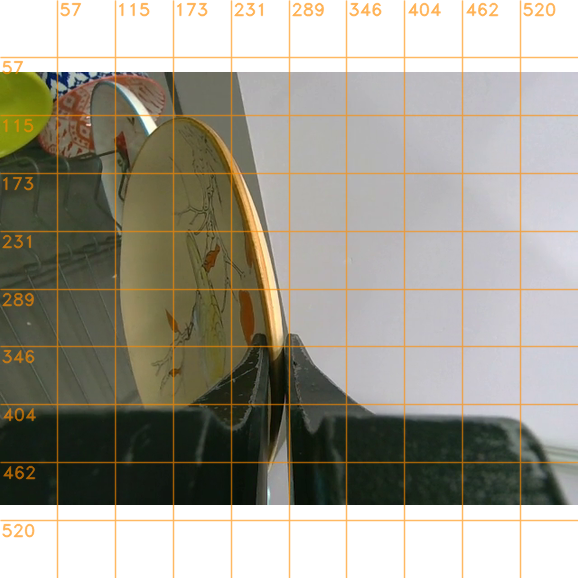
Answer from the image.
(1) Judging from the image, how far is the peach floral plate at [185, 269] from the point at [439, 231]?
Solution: ~0.541m
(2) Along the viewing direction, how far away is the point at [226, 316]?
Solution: ~0.190m
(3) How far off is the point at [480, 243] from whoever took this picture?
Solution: ~0.619m
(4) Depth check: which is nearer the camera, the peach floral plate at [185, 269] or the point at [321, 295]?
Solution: the peach floral plate at [185, 269]
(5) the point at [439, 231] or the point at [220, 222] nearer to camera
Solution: the point at [220, 222]
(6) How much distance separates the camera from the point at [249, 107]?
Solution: ~0.684m
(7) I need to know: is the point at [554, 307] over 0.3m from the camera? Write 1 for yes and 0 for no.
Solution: 1
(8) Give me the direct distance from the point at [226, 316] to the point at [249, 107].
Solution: ~0.619m
